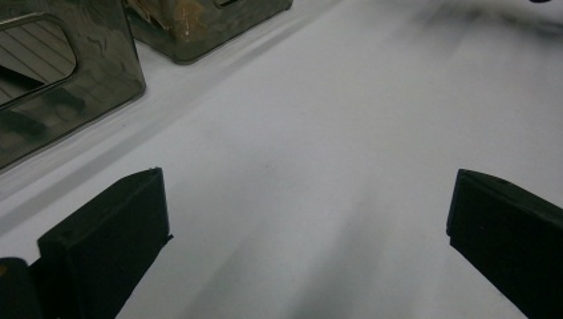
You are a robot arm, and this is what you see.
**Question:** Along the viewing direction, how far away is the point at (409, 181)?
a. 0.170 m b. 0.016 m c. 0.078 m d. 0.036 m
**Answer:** a.

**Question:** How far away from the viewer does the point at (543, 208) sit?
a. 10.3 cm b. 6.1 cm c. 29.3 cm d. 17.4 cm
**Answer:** b.

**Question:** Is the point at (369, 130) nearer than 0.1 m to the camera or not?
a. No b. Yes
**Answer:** a.

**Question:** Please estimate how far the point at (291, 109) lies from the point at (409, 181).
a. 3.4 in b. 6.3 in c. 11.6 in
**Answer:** a.

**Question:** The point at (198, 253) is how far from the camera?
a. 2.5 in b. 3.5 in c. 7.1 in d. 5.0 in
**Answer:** d.

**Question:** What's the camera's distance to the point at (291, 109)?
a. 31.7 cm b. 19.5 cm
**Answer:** b.

